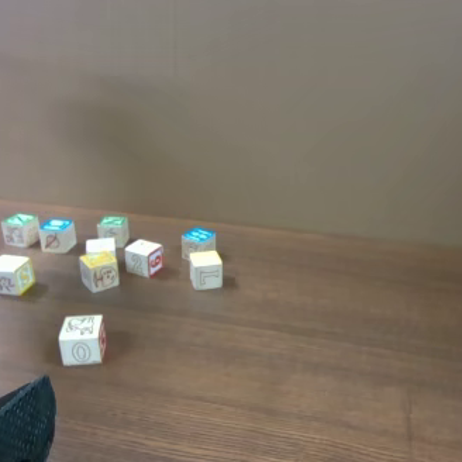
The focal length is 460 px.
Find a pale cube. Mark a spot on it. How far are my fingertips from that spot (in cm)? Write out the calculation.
Where the fingertips would meet: at (275, 405), depth ≈ 9.5 cm
Pale cube: at (206, 266), depth ≈ 48.0 cm
Ahead = object depth - fingertip depth = 48.0 - 9.5 = 38.5 cm
Right of the fingertips ≈ -7.3 cm
Down from the fingertips ≈ -0.5 cm
Distance = sqrt(ahead^2 + right^2 + down^2) = sqrt(38.5^2 + (-7.3)^2 + (-0.5)^2) = 39.2 cm
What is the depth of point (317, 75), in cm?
55.6
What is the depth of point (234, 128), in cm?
59.8
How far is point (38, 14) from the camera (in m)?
0.572
